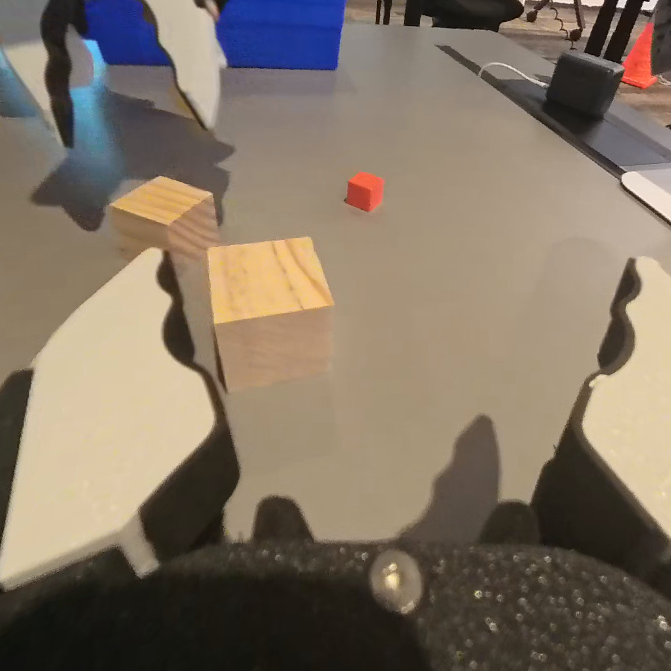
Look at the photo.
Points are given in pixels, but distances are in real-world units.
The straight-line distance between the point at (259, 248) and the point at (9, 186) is 9.0 inches.
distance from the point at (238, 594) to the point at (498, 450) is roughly 7.2 inches
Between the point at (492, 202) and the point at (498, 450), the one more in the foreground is the point at (498, 450).
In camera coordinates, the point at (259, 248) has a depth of 8.9 inches.
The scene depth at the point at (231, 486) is 3.3 inches.
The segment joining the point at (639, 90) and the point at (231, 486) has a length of 159.0 inches.
